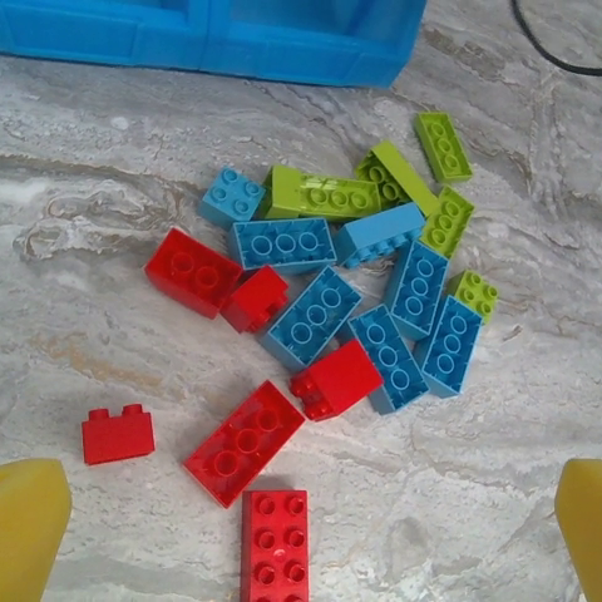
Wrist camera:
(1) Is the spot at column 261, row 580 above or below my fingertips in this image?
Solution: Below
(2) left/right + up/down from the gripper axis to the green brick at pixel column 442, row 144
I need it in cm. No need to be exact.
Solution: 11 centimetres to the right / 1 centimetre up
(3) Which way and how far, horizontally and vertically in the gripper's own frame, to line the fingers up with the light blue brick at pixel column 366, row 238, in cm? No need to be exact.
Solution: 4 centimetres to the right; 3 centimetres down
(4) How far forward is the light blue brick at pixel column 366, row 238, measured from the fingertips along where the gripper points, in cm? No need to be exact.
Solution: About 24 centimetres
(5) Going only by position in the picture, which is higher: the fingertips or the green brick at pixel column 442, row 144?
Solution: The green brick at pixel column 442, row 144
